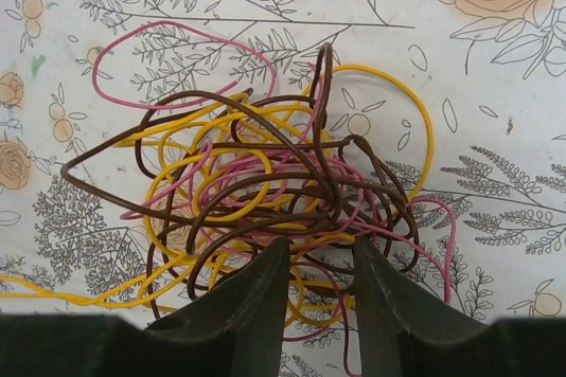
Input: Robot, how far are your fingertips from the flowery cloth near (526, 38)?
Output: 103 millimetres.
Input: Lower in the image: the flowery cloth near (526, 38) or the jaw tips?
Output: The jaw tips.
